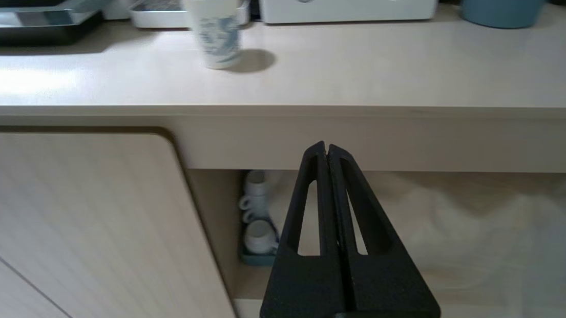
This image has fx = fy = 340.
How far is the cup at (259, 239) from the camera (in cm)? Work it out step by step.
Real size ≈ 7.6 cm
Edge pixels: (257, 220), (262, 254)
Apparent size = √((262 − 257)² + (254 − 220)²) = 34 px
Depth = focal length × real size ÷ apparent size = 340 × 7.6 ÷ 34 = 76.0 cm
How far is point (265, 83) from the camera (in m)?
0.410
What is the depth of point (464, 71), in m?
0.420
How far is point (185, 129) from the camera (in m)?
0.408
